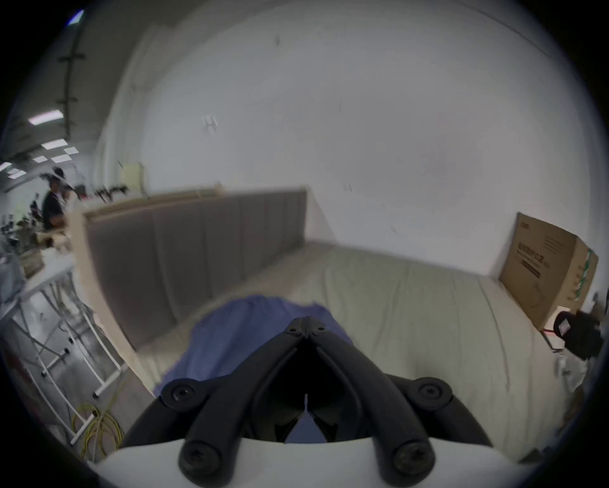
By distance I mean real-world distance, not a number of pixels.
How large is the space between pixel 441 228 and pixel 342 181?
700mm

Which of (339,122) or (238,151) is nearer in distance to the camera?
(339,122)

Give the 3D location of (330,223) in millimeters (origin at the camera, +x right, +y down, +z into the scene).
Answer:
(174, -141, 1196)

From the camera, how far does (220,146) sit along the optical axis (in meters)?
1.38

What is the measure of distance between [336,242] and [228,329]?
93.7cm

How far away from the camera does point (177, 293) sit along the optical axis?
417mm

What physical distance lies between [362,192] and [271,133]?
79.9cm

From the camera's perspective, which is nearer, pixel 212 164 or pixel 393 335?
pixel 393 335

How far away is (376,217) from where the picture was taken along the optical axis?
3.489 ft

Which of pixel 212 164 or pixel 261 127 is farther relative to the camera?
pixel 212 164

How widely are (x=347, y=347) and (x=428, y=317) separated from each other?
2.118 ft

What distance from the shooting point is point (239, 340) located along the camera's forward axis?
397mm

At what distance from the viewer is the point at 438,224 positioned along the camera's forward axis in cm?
90.9

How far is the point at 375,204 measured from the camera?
3.424 feet

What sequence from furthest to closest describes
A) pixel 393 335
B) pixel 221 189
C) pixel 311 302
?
pixel 221 189, pixel 311 302, pixel 393 335

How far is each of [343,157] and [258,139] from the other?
2.227ft

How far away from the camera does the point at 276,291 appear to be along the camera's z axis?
64.7 cm

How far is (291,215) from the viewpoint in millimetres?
972

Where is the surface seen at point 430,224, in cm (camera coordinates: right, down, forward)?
(77.1, -12.7, 93.4)

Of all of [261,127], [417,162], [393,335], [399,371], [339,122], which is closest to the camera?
[399,371]

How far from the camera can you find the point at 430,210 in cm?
91.0

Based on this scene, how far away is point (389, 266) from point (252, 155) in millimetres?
1263

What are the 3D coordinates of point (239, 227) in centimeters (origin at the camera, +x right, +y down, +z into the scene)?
(-23.4, -6.3, 62.1)
